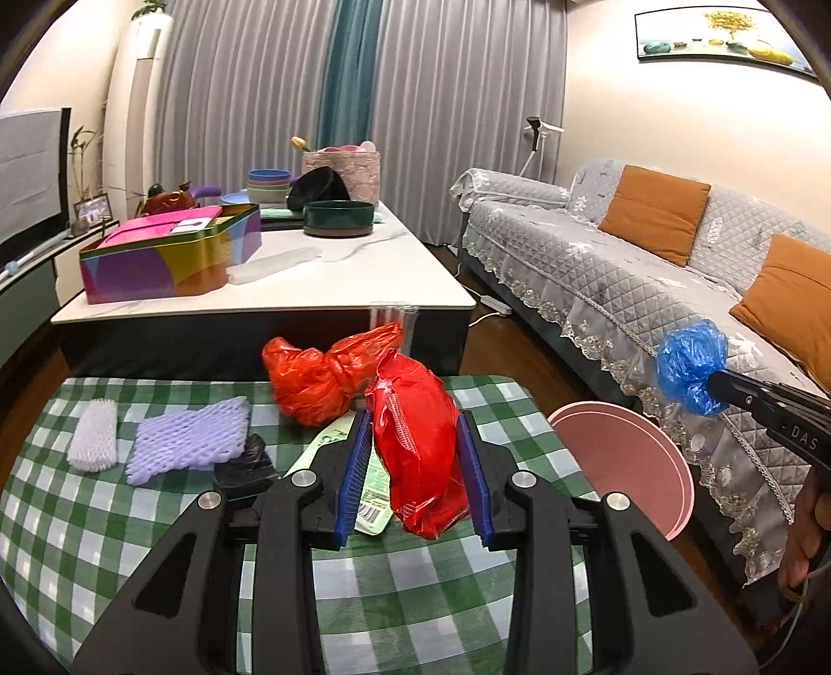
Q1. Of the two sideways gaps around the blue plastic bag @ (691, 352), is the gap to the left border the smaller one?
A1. no

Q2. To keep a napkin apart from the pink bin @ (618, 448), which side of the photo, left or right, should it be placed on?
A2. left

